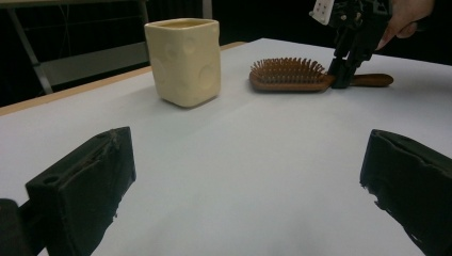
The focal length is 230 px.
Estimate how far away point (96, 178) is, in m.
0.067
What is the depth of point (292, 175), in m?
0.219
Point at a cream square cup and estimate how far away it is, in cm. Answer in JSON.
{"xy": [181, 38], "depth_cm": 27.8}
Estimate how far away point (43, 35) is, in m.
1.382
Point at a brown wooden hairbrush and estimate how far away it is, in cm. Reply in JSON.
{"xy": [283, 74], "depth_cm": 37.5}
